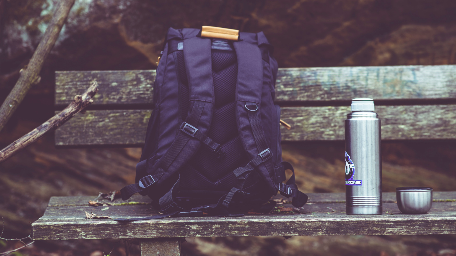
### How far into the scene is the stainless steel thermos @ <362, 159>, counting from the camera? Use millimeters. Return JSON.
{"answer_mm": 1041}

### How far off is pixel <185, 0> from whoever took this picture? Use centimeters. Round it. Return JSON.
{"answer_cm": 155}

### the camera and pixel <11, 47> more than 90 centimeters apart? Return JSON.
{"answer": true}

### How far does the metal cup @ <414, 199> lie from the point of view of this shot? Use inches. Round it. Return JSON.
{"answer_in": 41}

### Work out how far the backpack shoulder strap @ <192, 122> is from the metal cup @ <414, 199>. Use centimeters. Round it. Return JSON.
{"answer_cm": 54}

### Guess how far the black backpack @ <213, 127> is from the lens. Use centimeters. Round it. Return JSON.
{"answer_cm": 109}

